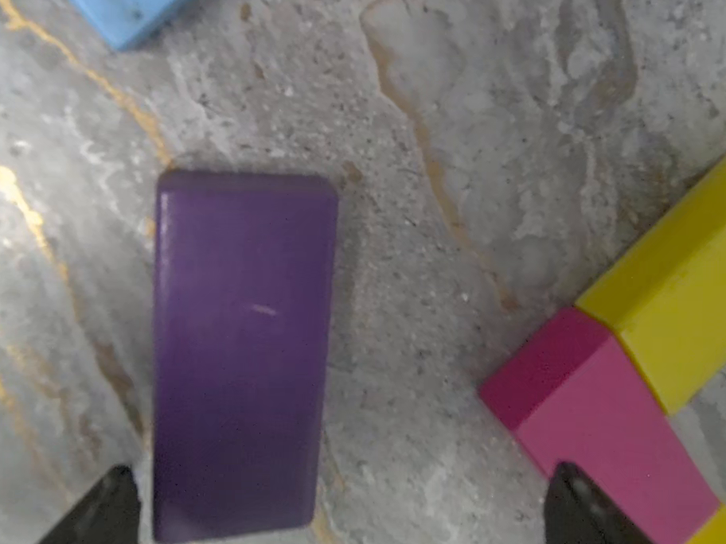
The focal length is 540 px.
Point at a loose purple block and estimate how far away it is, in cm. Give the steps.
Position in the image: (242, 356)
Edges: (238, 536), (248, 171)
Apparent size = √((248 − 238)² + (536 − 171)²) = 365 px
True size ≈ 6.4 cm
Depth = focal length × true size ÷ apparent size = 540 × 6.4 ÷ 365 = 9.5 cm
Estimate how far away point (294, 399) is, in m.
0.097
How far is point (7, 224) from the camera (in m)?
0.090
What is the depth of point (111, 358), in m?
0.099
